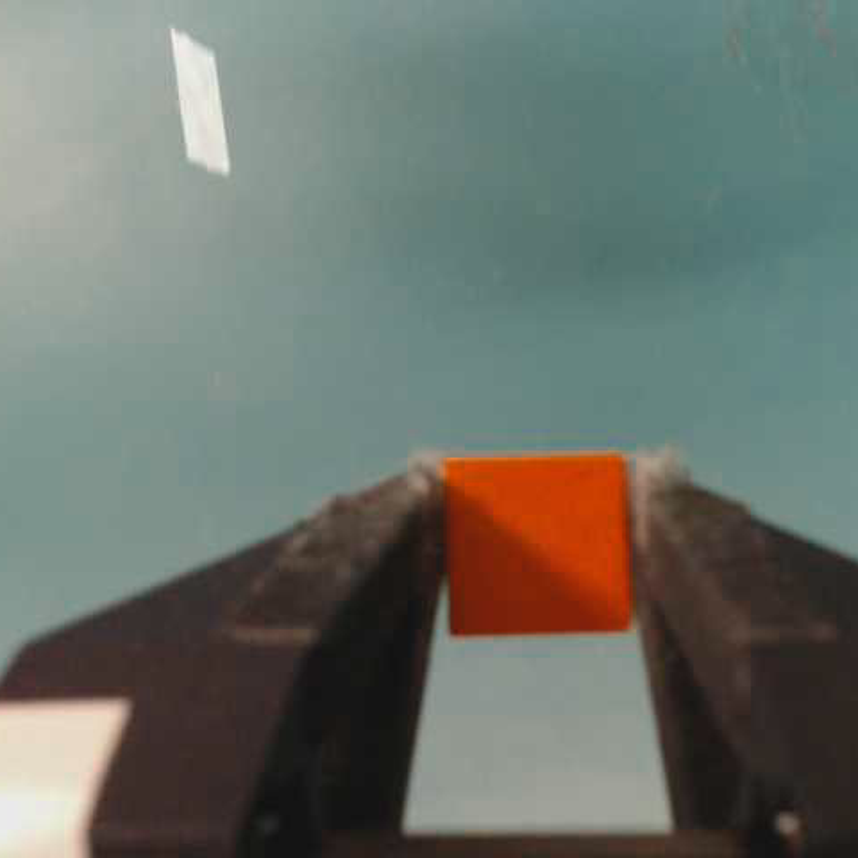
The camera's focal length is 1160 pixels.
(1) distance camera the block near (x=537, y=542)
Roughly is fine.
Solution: Roughly 6 in from the viewpoint.
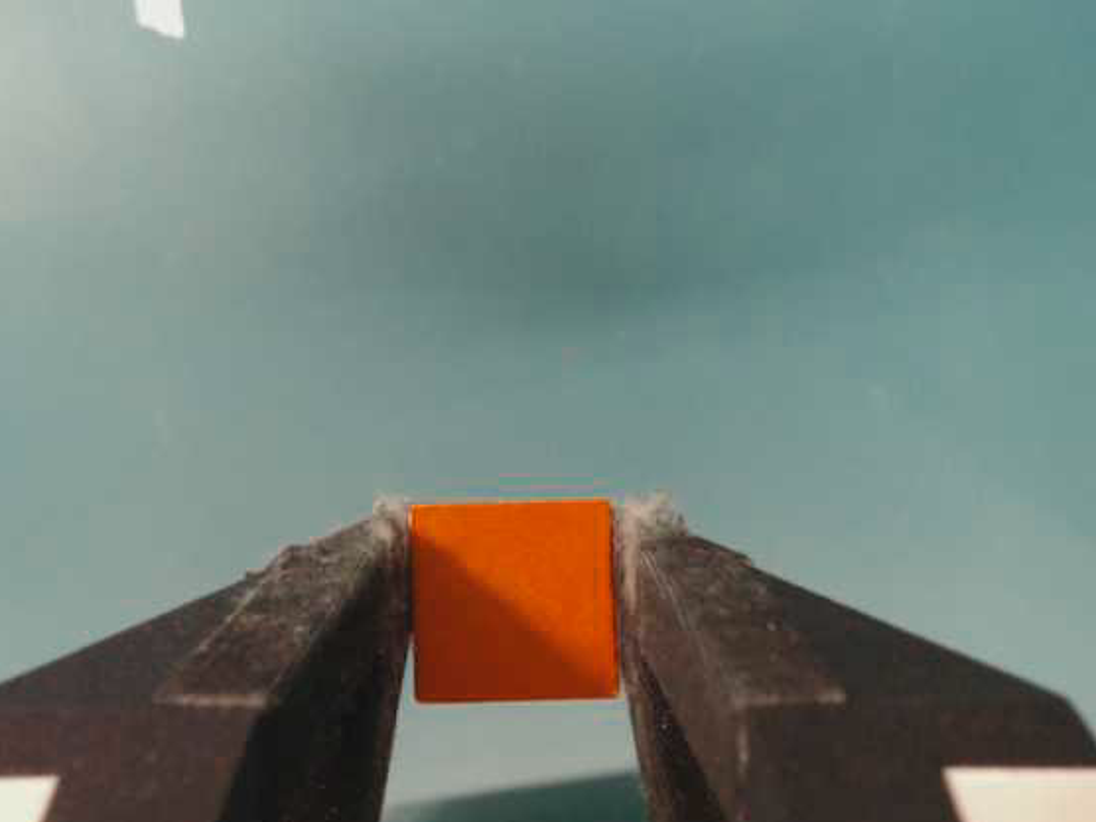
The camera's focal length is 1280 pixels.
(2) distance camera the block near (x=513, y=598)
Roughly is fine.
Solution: Roughly 6 in from the viewpoint.
